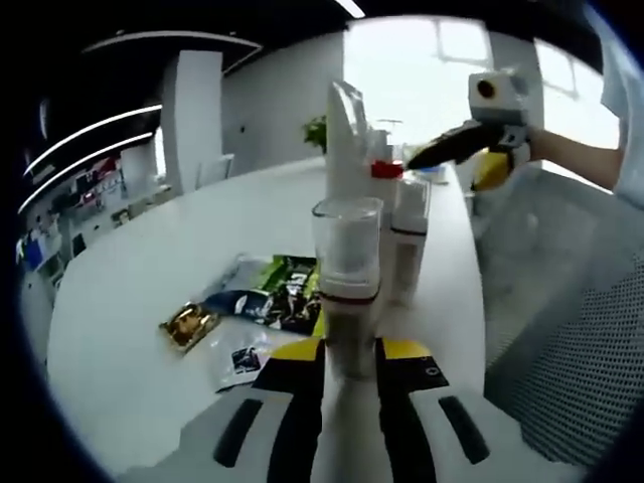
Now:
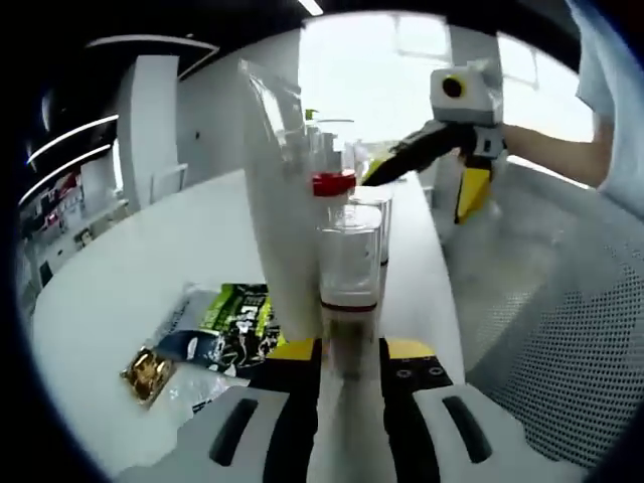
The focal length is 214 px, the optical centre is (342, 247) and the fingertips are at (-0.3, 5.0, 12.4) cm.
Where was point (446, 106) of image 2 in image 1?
[480, 105]
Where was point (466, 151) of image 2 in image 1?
[493, 143]
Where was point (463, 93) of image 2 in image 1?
[494, 94]
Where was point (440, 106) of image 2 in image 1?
[475, 105]
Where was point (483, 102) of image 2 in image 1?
[512, 102]
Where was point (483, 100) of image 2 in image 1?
[512, 101]
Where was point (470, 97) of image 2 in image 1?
[500, 97]
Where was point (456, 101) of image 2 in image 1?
[488, 101]
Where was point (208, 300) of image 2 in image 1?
[260, 267]
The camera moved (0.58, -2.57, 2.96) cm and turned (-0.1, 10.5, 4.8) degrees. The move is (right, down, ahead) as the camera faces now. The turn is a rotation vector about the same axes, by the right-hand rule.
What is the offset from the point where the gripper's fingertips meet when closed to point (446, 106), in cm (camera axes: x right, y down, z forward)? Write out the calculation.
Same point in image 1: (480, 105)
Lens distortion: too large to triangulate
Depth by eye ~ 16.9 cm
Right of the camera ~ 11.0 cm
Down from the camera ~ -15.0 cm
From the fingertips = (right, down, depth) - fingertips = (11.0, -15.0, 16.9) - (-0.3, 5.0, 12.4) = (11.3, -20.0, 4.5) cm
Would closing now pinch that exact spot? no
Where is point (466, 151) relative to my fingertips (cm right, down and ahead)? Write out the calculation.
Same point in image 1: (493, 143)
Lens distortion: too large to triangulate
Depth by eye ~ 18.9 cm
Right of the camera ~ 13.7 cm
Down from the camera ~ -10.6 cm
From the fingertips = (right, down, depth) - fingertips = (13.7, -10.6, 18.9) - (-0.3, 5.0, 12.4) = (14.0, -15.6, 6.5) cm
Would closing now pinch that exact spot? no
